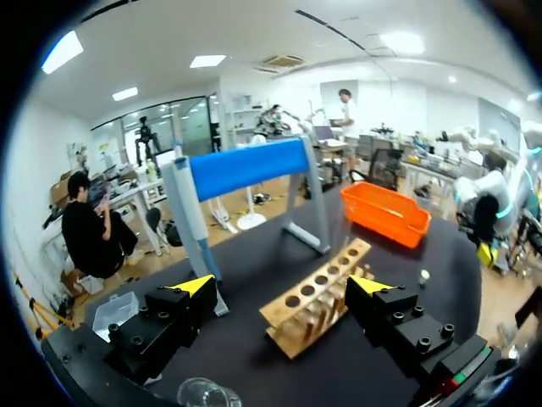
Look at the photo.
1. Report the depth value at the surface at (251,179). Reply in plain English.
0.31 m.
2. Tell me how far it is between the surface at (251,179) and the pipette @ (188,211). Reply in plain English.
It's about 0.12 m.
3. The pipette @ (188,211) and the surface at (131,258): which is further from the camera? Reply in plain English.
the surface at (131,258)
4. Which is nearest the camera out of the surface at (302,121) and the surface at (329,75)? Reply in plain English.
That would be the surface at (302,121).
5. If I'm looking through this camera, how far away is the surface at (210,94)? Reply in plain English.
Looks like 4.21 m.
